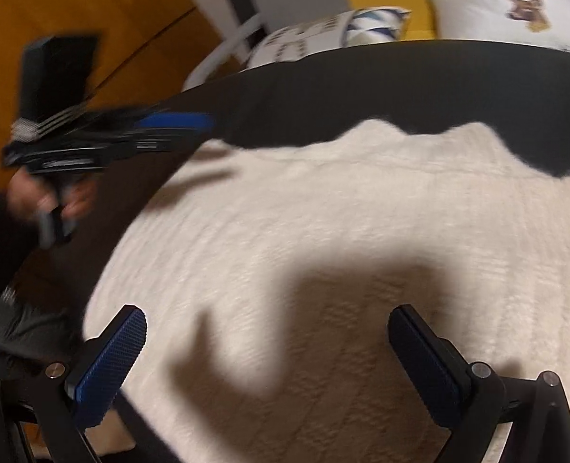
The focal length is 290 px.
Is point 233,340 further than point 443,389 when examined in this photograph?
Yes

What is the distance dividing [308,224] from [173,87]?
55.91 inches

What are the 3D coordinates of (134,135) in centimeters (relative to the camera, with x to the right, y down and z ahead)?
(-8.5, -5.5, 14.4)

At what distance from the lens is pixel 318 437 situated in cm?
10.0

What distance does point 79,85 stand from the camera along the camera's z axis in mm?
154

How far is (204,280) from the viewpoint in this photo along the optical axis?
17.9 centimetres

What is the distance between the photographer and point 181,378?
0.485ft

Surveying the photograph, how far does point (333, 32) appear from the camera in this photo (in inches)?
24.59

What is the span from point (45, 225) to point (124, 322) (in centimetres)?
19.0

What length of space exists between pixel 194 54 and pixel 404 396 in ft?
5.424

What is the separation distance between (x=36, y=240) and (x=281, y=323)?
0.818 ft

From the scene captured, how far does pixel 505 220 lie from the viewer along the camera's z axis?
0.123 meters

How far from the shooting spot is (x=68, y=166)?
14.2 centimetres

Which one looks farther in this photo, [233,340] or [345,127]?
[345,127]

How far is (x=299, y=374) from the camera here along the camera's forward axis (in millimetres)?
122

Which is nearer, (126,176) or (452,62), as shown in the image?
(452,62)

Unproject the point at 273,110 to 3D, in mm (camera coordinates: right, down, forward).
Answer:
(-14, -162, 367)
